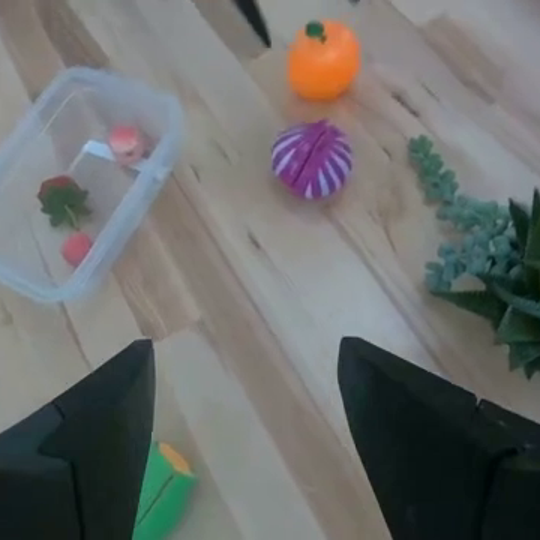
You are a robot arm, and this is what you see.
- true width of the purple striped ball at pixel <311, 149>: 54 mm
